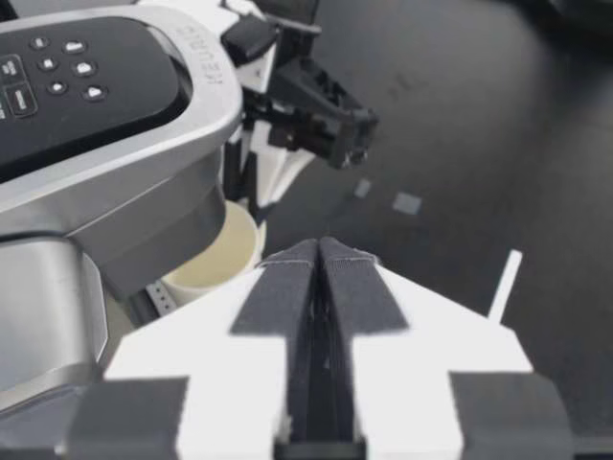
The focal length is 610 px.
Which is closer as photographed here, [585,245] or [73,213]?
[73,213]

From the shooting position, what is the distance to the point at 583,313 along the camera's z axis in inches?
20.20

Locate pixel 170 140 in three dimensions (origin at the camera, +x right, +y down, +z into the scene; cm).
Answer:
(-6.5, -3.6, 25.7)

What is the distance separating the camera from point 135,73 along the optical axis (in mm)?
269

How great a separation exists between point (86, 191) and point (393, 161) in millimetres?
391

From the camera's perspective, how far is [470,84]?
64.1cm

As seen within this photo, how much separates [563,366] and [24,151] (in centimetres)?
42.5

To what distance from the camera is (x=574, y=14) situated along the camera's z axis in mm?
657

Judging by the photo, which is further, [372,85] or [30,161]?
[372,85]

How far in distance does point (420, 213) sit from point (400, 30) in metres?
0.24

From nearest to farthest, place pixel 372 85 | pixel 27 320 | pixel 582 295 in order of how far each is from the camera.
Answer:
pixel 27 320
pixel 582 295
pixel 372 85

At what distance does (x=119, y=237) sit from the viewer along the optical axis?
0.28 meters

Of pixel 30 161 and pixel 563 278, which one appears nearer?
pixel 30 161

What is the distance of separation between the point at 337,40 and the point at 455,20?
0.442ft

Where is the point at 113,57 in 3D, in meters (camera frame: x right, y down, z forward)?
(-0.095, -0.076, 0.273)

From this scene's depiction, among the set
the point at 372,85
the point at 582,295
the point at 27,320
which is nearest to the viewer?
the point at 27,320

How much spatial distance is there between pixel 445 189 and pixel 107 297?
1.252 feet

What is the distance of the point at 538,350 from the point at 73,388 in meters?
0.39

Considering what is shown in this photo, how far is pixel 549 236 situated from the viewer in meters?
0.55

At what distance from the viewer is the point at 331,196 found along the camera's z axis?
0.58m

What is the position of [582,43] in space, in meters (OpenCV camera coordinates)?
(0.278, -0.198, 0.660)

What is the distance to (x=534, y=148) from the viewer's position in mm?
598

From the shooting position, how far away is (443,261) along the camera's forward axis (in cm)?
54.4
